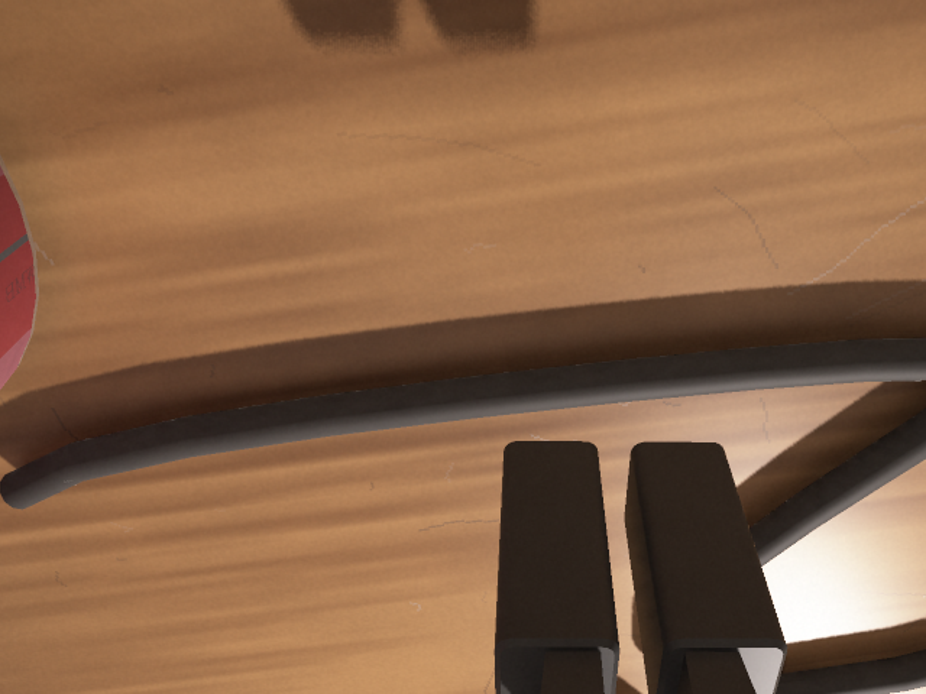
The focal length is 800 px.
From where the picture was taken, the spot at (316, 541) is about 5.4 inches away.
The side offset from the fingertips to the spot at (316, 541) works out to 1.8 inches to the left.
